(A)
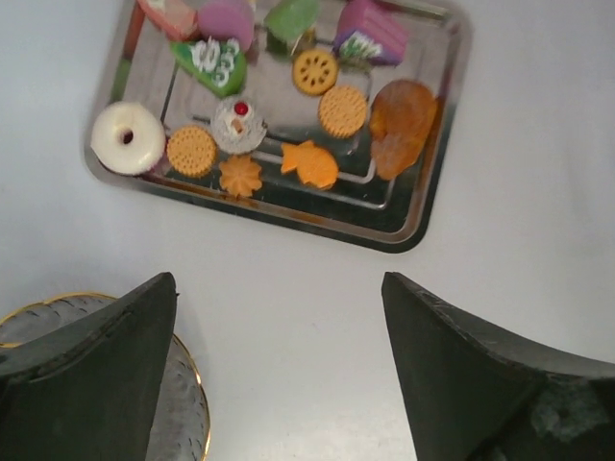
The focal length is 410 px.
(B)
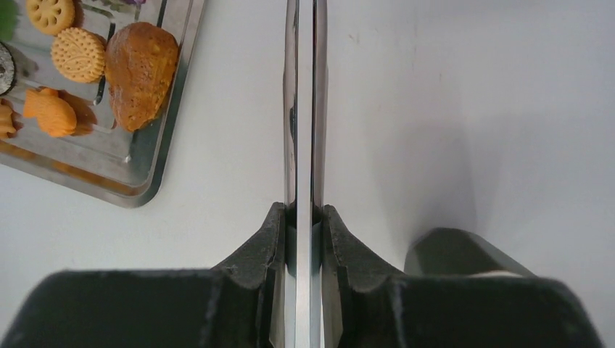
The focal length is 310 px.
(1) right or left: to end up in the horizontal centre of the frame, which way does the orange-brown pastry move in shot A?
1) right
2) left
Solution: 2
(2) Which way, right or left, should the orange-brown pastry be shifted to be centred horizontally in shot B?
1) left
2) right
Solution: 2
